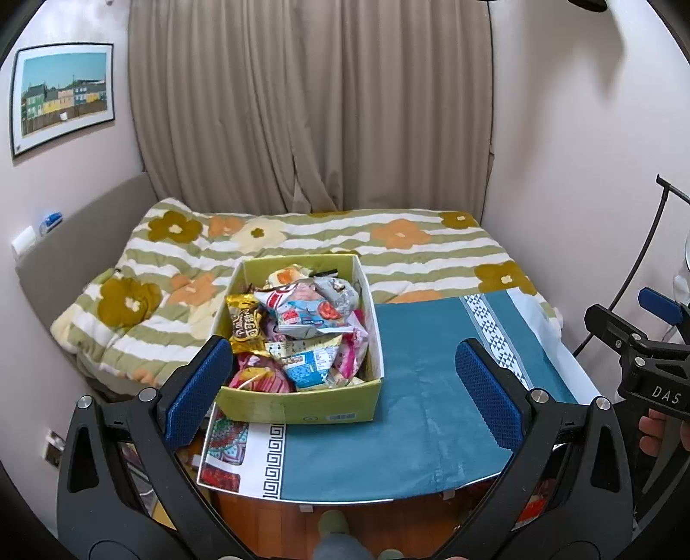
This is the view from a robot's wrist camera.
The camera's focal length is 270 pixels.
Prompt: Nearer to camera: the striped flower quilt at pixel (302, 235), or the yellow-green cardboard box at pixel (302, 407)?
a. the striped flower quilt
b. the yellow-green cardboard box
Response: b

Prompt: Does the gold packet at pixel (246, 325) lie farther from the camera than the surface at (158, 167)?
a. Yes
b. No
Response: b

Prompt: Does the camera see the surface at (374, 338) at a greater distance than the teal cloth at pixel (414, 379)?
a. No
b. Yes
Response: a

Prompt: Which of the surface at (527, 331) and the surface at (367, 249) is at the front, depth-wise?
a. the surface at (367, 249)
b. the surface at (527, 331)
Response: b

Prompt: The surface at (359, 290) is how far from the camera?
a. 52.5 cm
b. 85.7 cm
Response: a

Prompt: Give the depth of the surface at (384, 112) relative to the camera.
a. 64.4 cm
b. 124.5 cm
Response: b

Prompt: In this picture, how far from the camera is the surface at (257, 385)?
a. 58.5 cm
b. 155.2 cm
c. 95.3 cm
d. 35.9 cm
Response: d

